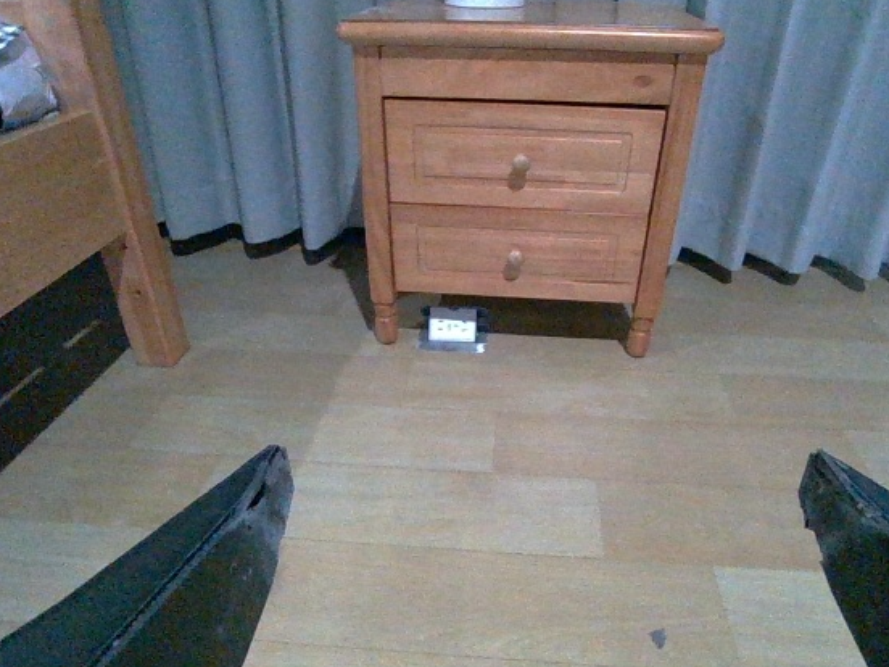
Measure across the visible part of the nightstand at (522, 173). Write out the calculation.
Actual span ~ 44.7 cm
Endpoints: (362, 165), (684, 182)
Apparent span = sqrt((684 - 362)**2 + (182 - 165)**2) = 322 px
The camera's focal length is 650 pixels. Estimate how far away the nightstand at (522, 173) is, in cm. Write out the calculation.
Depth = focal length * actual span / apparent span = 650 * 44.7 / 322 = 90.2 cm
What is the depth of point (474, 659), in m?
0.61
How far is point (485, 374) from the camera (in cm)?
102.8
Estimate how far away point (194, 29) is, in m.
1.13
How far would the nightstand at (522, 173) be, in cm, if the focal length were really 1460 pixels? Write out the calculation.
Depth = focal length * actual span / apparent span = 1460 * 44.7 / 322 = 202.7 cm
